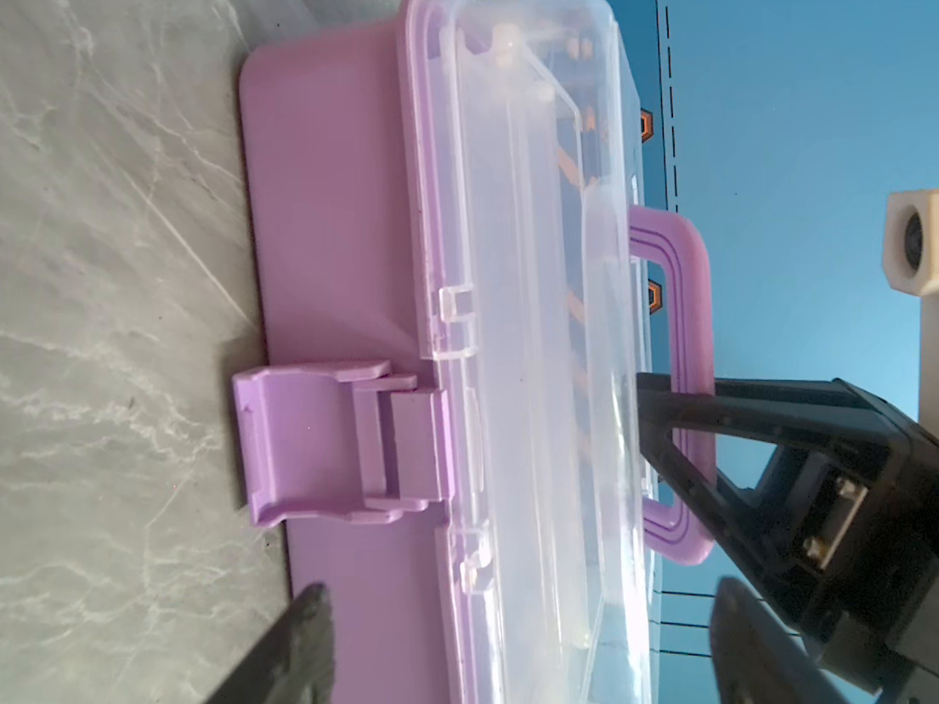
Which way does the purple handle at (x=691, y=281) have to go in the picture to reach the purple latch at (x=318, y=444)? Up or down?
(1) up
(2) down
2
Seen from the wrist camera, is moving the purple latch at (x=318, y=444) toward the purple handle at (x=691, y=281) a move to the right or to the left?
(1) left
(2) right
2
